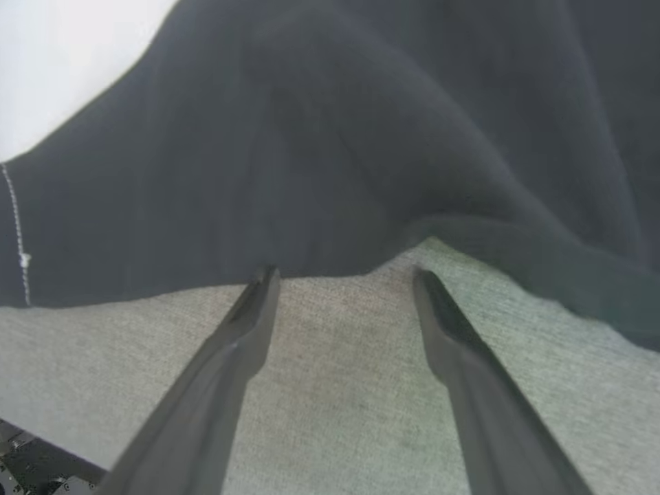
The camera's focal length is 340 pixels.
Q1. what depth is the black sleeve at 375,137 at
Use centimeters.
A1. 9.9 cm

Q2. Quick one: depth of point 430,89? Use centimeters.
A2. 9.2 cm

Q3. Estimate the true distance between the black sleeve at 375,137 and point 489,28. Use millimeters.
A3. 43 mm

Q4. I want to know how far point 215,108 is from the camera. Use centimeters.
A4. 10.6 cm

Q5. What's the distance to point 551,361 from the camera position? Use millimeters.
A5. 103 mm

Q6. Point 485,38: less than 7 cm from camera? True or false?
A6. false

